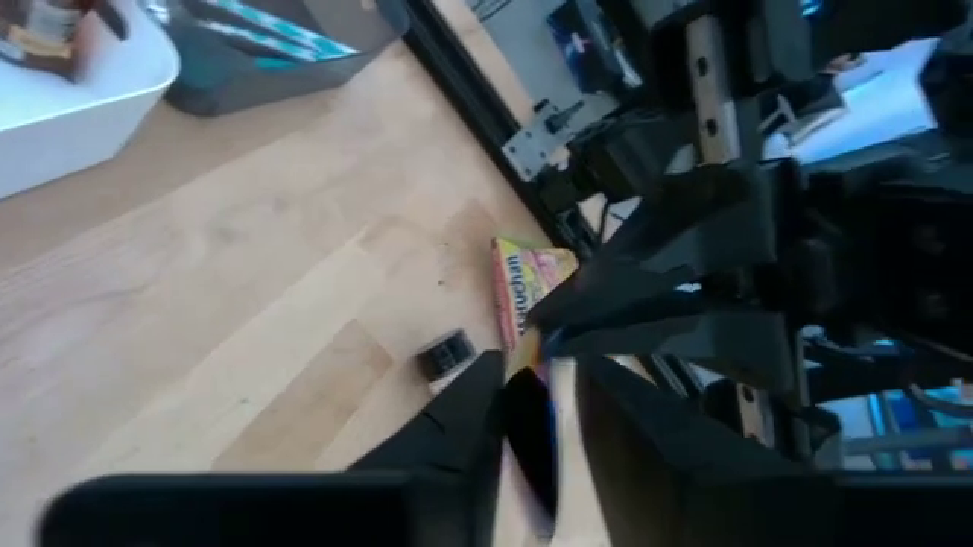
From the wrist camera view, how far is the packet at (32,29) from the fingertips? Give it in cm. 32.5 cm
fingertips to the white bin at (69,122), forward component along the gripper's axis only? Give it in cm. 13.5 cm
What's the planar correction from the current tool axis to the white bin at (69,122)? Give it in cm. Left 20.2 cm, then up 4.7 cm
